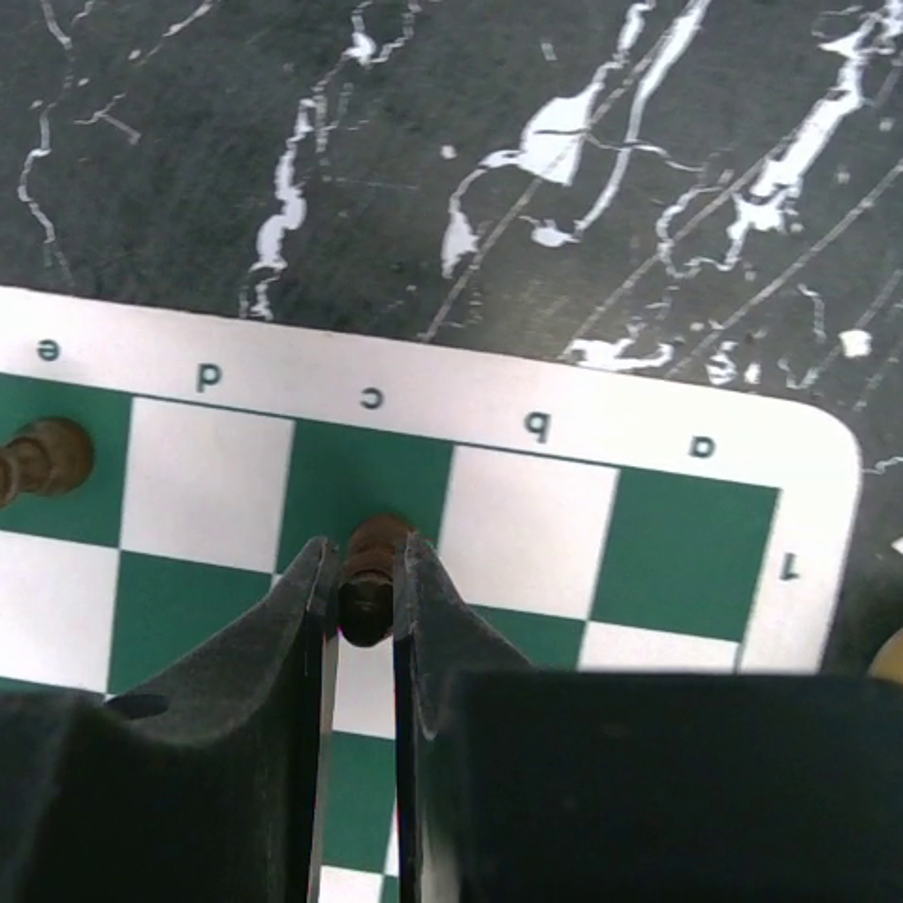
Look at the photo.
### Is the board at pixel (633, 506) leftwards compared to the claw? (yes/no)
No

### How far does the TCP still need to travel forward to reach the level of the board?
Around 1.1 in to go.

